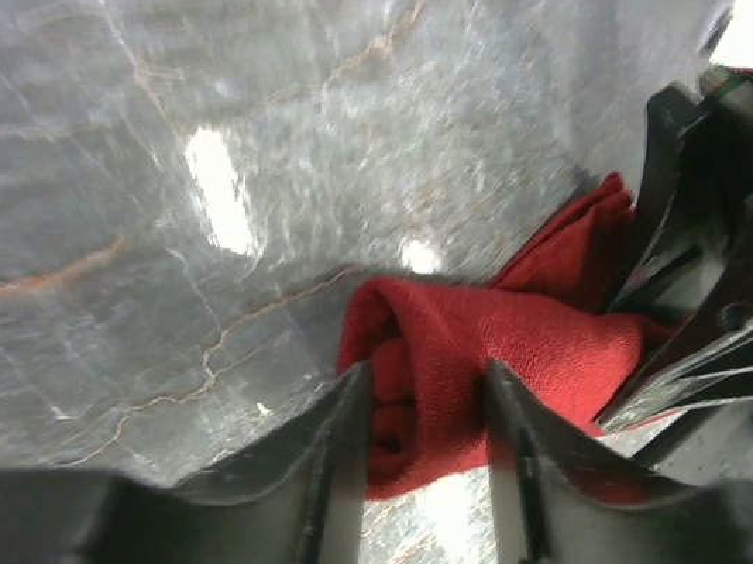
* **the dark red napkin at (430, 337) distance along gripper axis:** 6 mm
